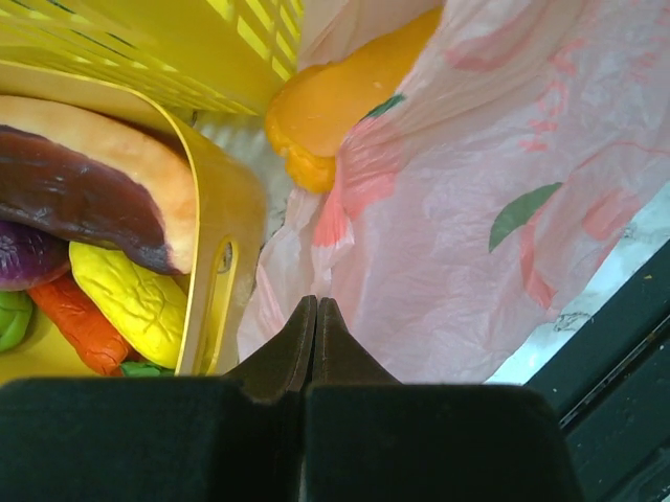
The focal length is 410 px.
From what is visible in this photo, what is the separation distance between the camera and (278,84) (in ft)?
0.800

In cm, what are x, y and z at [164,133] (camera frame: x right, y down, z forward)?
(-10.6, -7.6, 25.1)

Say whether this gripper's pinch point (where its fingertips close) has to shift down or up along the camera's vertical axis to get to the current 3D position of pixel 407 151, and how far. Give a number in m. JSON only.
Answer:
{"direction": "up", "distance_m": 0.073}

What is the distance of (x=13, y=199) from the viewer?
0.810 ft

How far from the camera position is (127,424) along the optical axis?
32 mm

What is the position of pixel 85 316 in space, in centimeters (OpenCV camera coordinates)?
(-18.3, 4.4, 29.4)

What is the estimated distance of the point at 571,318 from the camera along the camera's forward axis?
25.3cm

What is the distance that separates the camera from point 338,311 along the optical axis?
13.1cm

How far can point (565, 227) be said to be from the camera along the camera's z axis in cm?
22.9

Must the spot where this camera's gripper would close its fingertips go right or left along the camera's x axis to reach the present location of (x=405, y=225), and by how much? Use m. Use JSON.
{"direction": "right", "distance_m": 0.043}

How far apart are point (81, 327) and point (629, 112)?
1.230 ft

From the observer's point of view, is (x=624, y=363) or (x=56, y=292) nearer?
(x=624, y=363)

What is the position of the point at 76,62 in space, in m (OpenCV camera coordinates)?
(-0.118, -0.088, 0.184)

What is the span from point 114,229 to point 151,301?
0.055 metres

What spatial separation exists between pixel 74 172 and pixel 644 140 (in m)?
0.332

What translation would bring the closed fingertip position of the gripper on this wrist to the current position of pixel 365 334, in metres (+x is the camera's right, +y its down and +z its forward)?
(0.021, 0.022, 0.066)

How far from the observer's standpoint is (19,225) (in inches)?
10.60

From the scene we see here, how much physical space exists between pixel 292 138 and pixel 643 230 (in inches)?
8.42

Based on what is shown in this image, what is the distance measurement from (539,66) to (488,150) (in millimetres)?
53

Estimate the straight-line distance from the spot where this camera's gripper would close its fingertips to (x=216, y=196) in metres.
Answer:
0.085

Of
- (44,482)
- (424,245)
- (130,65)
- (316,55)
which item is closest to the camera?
(44,482)

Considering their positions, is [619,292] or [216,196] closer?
[216,196]

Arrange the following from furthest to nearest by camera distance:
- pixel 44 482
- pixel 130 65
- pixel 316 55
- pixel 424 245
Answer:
1. pixel 316 55
2. pixel 424 245
3. pixel 130 65
4. pixel 44 482

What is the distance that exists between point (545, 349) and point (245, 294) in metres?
0.195

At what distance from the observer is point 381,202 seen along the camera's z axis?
0.212 metres

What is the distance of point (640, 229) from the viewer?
24.2 centimetres
